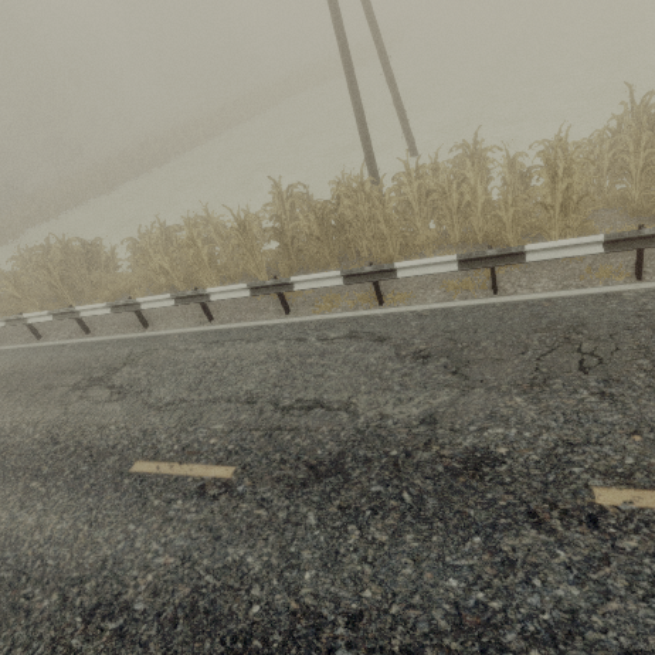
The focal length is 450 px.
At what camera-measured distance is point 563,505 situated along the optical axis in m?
4.34

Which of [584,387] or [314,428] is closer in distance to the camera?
[584,387]

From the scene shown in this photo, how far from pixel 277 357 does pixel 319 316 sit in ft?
4.32

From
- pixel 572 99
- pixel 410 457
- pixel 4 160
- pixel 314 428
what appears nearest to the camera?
pixel 410 457

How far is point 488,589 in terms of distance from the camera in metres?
3.96

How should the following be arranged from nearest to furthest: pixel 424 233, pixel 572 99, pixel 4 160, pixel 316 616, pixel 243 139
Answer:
pixel 316 616, pixel 424 233, pixel 572 99, pixel 243 139, pixel 4 160

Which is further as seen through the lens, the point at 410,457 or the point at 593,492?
the point at 410,457

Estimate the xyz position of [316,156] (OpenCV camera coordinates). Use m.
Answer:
(-0.57, -8.58, 22.85)

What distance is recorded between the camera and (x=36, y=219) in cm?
2888

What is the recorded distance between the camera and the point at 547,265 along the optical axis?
8070 mm

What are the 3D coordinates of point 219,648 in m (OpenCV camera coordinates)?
(-1.03, 3.02, 4.22)

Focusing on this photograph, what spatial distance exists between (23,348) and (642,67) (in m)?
23.8

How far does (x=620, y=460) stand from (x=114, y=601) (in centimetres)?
553

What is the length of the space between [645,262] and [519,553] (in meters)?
5.51

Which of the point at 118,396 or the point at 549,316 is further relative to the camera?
the point at 118,396

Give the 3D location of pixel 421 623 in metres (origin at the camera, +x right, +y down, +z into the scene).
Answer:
(0.80, 2.53, 3.90)

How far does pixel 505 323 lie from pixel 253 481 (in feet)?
14.0

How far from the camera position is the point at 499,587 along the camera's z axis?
3941 mm

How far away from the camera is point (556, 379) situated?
5624 millimetres

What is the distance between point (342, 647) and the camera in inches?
155

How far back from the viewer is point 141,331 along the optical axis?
1085cm
